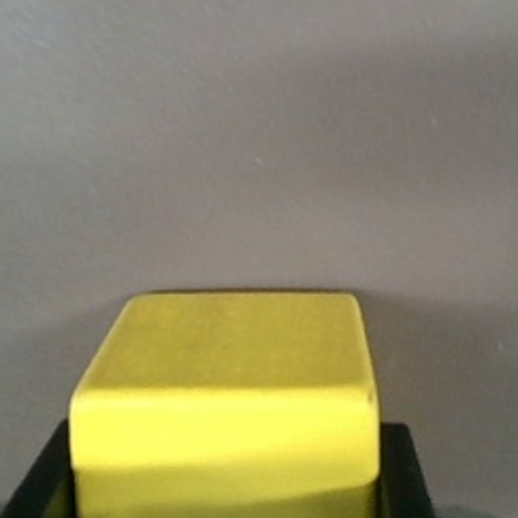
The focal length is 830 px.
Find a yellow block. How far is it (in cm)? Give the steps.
Location: (224, 410)
Edge pixels: (77, 475), (376, 475)
Size in the image = 376 - 77 = 299 px
True size ≈ 4.7 cm
Depth = focal length × true size / size in the image = 830 × 4.7 / 299 = 13.0 cm
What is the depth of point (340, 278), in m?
0.179
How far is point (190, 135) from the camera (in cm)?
17.4
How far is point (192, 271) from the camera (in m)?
0.180
